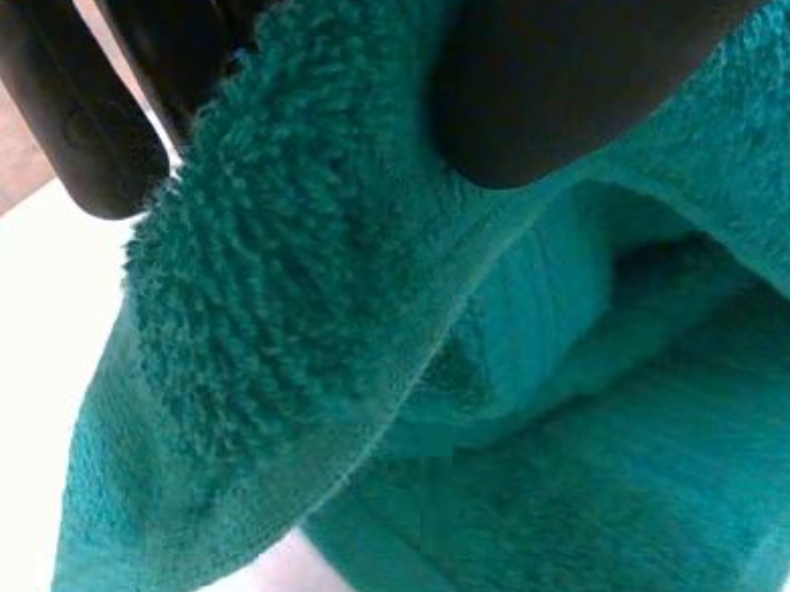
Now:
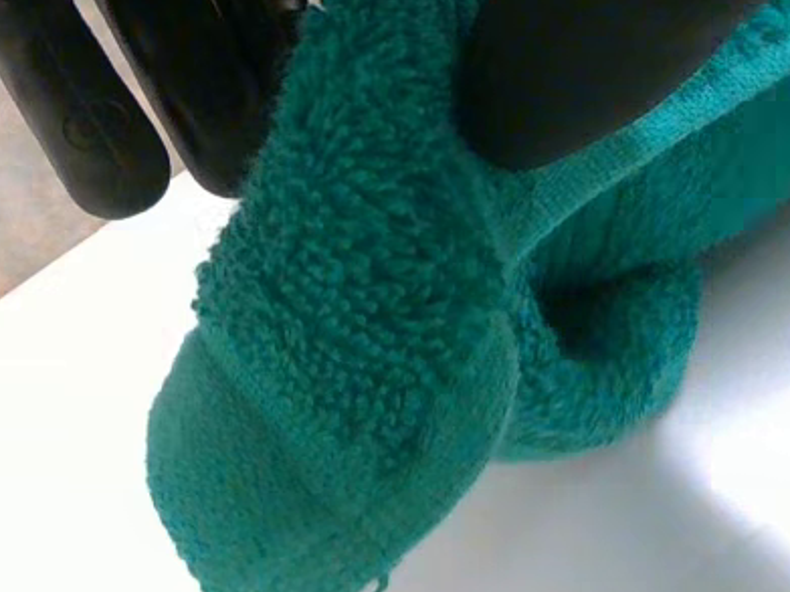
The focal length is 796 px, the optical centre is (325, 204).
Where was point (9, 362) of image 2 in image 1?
out of view
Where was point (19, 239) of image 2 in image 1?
out of view
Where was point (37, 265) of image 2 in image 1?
out of view
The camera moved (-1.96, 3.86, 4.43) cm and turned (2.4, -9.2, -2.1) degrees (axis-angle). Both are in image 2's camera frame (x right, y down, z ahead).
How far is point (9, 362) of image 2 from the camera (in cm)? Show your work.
Same point in image 1: out of view, so can't triangulate
Depth ≈ 51.2 cm
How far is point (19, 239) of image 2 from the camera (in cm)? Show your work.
Same point in image 1: out of view, so can't triangulate
Depth ≈ 63.8 cm
